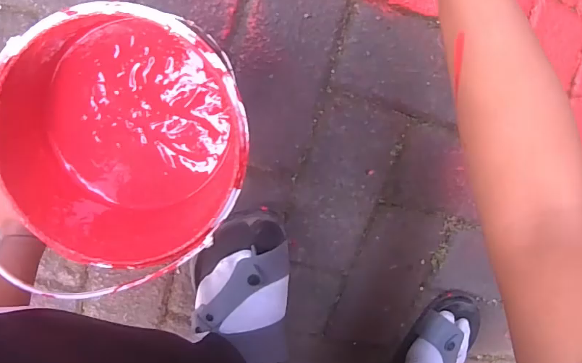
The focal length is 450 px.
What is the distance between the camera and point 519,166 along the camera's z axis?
0.859ft

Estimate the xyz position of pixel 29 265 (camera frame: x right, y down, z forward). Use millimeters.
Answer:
(-276, 91, 407)

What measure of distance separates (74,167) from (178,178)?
9.8 centimetres

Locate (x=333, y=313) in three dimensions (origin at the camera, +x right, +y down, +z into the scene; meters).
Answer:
(0.057, 0.174, 0.567)

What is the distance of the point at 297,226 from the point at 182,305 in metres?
0.178

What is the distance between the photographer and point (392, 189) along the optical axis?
1.677 feet

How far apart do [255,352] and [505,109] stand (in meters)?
0.377

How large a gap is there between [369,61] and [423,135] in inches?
4.24

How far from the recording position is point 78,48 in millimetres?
329

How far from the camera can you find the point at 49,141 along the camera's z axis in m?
0.349

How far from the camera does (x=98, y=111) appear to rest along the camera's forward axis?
1.156ft

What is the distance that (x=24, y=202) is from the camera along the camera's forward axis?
275 mm

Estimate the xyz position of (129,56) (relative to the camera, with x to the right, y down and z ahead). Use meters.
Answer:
(-0.133, -0.103, 0.339)

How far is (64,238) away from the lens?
29.0 cm

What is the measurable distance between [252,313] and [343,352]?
0.184 metres

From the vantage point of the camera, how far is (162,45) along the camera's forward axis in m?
0.339

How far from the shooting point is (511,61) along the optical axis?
25.5cm
